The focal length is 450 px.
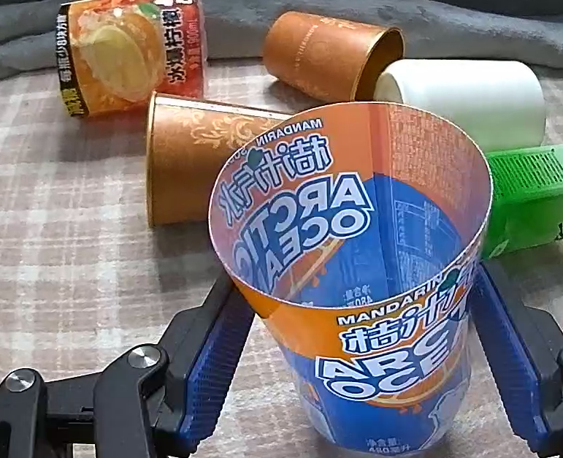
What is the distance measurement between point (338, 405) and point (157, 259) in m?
0.144

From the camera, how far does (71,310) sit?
211mm

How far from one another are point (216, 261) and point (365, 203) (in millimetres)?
122

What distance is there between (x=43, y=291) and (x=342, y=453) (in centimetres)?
16.5

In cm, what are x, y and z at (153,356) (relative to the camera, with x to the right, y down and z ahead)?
(-2.6, 2.6, 8.7)

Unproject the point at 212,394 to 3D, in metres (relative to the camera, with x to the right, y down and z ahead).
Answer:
(-0.015, 0.035, 0.090)

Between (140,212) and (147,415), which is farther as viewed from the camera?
(140,212)

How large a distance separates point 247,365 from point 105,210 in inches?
4.77

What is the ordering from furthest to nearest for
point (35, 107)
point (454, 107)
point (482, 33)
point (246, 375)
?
point (482, 33) → point (35, 107) → point (454, 107) → point (246, 375)

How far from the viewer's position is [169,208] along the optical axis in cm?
21.0

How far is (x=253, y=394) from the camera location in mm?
194

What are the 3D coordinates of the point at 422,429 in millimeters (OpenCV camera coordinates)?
(42, 66, 131)

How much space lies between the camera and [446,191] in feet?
0.380

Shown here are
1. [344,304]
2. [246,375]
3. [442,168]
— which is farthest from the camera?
[246,375]

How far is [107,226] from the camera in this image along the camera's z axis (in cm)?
24.3

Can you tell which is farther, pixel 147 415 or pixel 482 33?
pixel 482 33

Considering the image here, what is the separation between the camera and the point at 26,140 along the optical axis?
0.275 meters

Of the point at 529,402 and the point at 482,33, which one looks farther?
the point at 482,33

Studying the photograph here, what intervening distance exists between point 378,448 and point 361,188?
89 mm

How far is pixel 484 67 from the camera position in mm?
241

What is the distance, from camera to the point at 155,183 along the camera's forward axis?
7.86 inches

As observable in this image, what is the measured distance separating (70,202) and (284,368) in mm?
156

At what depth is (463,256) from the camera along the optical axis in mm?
82
